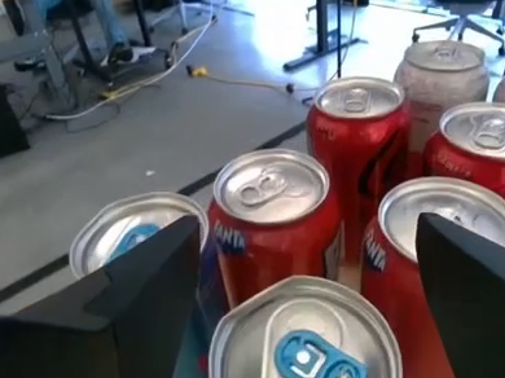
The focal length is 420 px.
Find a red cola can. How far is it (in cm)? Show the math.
Position in the image: (272, 211)
Edges: (215, 236), (337, 206)
Apparent size = sqrt((337 - 215)^2 + (236 - 206)^2) = 126 px
Physical size: about 5.6 cm
Depth = focal length * physical size / apparent size = 420 * 5.6 / 126 = 18.7 cm
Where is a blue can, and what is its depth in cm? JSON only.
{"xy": [134, 218], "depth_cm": 17.9}
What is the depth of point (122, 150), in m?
2.418
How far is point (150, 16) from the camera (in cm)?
419.6
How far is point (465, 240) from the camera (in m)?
0.086
